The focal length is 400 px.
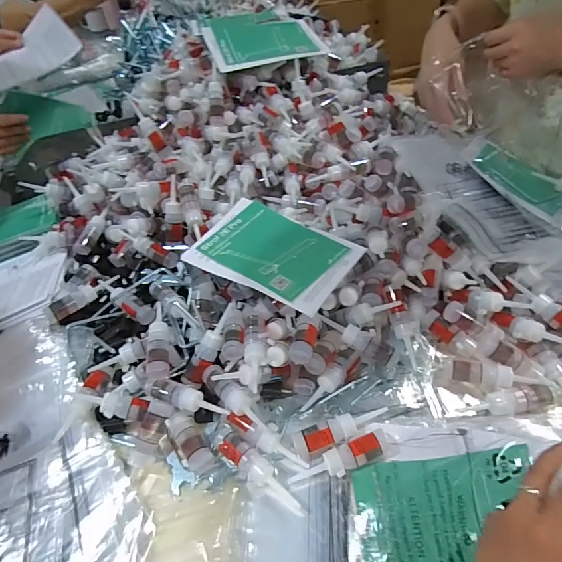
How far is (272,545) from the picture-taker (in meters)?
0.38

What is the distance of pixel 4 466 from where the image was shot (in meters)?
0.45

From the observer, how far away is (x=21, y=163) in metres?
0.77

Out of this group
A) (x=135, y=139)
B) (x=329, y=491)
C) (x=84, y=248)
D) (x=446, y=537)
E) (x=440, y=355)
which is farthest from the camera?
(x=135, y=139)

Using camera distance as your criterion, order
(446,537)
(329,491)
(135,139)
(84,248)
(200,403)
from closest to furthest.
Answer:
(446,537)
(329,491)
(200,403)
(84,248)
(135,139)

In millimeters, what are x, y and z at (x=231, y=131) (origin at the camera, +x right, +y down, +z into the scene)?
(-92, -277, 737)

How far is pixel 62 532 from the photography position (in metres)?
0.40

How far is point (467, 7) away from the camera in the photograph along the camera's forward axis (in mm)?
688

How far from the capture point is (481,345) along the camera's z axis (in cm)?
47.0

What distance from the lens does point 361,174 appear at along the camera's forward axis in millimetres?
671

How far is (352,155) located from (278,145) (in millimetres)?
127

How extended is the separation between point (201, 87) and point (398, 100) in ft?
1.41

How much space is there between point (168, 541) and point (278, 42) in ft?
2.63

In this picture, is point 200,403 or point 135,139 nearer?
point 200,403

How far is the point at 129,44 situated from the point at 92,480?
1067 mm

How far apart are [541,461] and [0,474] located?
21.66 inches

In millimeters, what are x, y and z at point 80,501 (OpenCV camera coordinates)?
(-212, 233, 419)

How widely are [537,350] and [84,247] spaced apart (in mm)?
675

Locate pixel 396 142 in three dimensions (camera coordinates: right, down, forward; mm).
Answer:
(195, -234, 671)

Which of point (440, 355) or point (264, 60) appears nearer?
point (440, 355)

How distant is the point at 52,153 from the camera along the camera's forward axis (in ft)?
2.51

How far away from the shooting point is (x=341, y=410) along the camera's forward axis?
0.46m

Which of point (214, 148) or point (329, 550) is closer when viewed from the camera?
point (329, 550)
